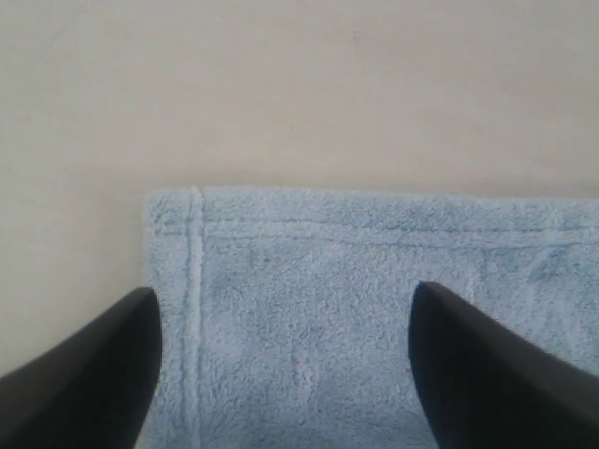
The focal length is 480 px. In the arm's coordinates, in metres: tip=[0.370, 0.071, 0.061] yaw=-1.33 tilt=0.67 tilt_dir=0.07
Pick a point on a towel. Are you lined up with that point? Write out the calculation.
Towel: pixel (318, 314)
Where the gripper would land, going straight down: (265, 351)
Offset right in the image ≈ 0.021 m
Offset up in the image ≈ 0.014 m
Image right, in the arm's axes = (cos(yaw), sin(yaw)) = (cos(-1.33), sin(-1.33)) = (0.238, -0.971)
Image up, in the arm's axes = (-sin(yaw), cos(yaw)) = (0.971, 0.238)
Move = offset right × image right + offset up × image up = 0.021 × (0.238, -0.971) + 0.014 × (0.971, 0.238) = (0.019, -0.017) m
Goal = tip + move = (0.370, 0.071) + (0.019, -0.017) = (0.389, 0.054) m
Distance to move = √(0.019² + (-0.017)²) = 0.025 m
Lined up (within 0.02 m)? 0.025 ≥ 0.02, so no
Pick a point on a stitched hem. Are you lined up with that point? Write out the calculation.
Stitched hem: pixel (194, 295)
Where the gripper would land, going straight down: (265, 351)
Offset right in the image ≈ -0.029 m
Offset up in the image ≈ 0.021 m
Image right, in the arm's axes = (cos(yaw), sin(yaw)) = (cos(-1.33), sin(-1.33)) = (0.238, -0.971)
Image up, in the arm's axes = (-sin(yaw), cos(yaw)) = (0.971, 0.238)
Move = offset right × image right + offset up × image up = -0.029 × (0.238, -0.971) + 0.021 × (0.971, 0.238) = (0.013, 0.033) m
Goal = tip + move = (0.370, 0.071) + (0.013, 0.033) = (0.383, 0.104) m
Distance to move = √(0.013² + 0.033²) = 0.035 m
Lined up (within 0.02 m)? 0.035 ≥ 0.02, so no
